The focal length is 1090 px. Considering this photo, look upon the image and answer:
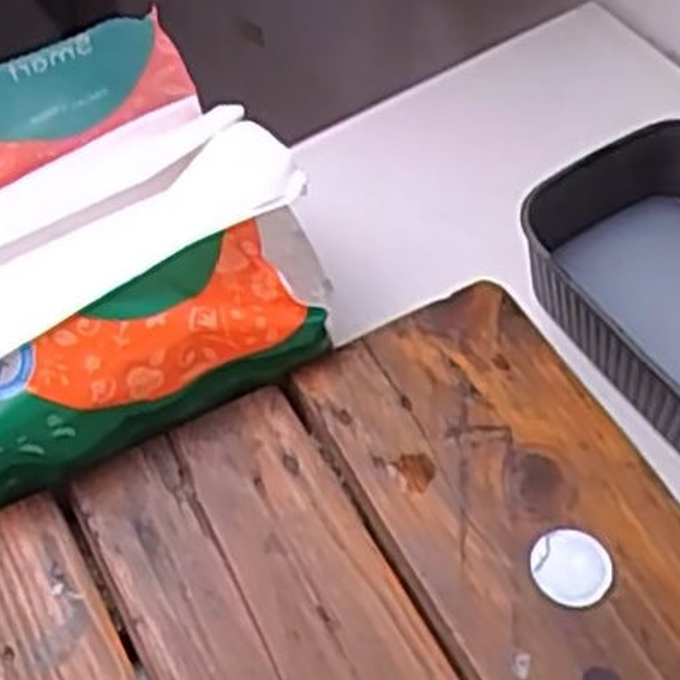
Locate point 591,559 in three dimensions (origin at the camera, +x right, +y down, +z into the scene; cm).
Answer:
(8.6, 7.5, 38.8)

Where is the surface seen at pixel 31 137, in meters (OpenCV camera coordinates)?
(-0.123, -0.081, 0.425)

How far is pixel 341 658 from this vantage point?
37.0cm

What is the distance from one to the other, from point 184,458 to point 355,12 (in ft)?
2.35

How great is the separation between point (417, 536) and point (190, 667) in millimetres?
91

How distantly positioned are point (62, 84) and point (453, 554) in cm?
23.2

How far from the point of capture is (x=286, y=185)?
0.41 metres

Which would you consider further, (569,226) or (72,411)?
(569,226)

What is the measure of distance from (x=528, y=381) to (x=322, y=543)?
0.341 ft

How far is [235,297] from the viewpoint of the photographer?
0.41 m

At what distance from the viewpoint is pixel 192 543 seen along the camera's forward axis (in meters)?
0.39

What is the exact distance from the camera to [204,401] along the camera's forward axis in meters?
0.42

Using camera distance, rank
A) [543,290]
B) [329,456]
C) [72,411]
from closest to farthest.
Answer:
[72,411] < [329,456] < [543,290]

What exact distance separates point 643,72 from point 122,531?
0.38m

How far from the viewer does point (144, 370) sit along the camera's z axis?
0.39 metres

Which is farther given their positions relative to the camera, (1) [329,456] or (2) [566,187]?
(2) [566,187]

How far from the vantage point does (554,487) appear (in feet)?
1.33

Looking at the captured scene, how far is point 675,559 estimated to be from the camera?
1.288 feet

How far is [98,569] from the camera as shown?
0.39 metres

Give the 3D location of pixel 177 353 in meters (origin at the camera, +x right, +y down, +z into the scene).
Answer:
(-0.059, 0.005, 0.390)

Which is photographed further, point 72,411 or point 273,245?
point 273,245

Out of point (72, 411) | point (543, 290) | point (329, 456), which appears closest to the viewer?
point (72, 411)

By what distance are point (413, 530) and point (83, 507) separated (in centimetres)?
12.2
